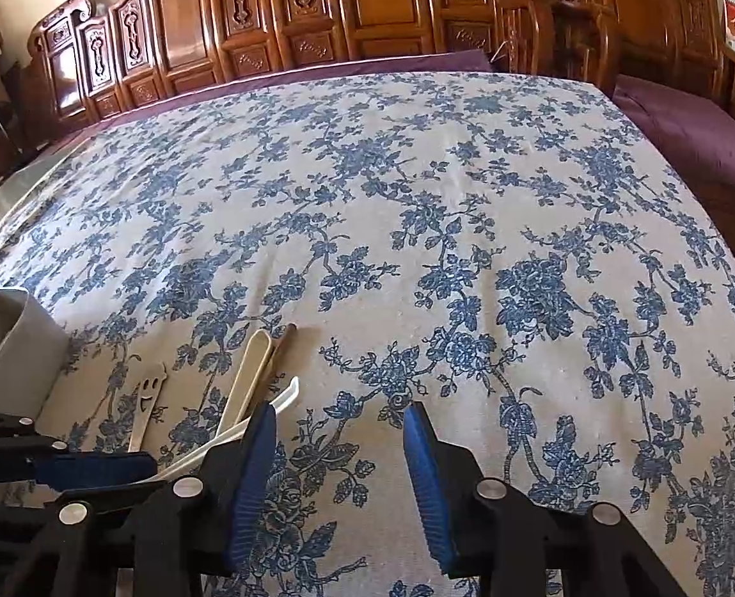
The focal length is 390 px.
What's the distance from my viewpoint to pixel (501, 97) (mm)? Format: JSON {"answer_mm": 431}
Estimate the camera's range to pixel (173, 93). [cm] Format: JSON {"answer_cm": 119.3}
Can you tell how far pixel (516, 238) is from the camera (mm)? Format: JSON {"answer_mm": 248}
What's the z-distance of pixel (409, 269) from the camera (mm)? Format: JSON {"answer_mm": 240}
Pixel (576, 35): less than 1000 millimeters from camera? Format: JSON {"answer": true}
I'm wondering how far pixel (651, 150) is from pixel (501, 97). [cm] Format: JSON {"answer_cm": 19.6}
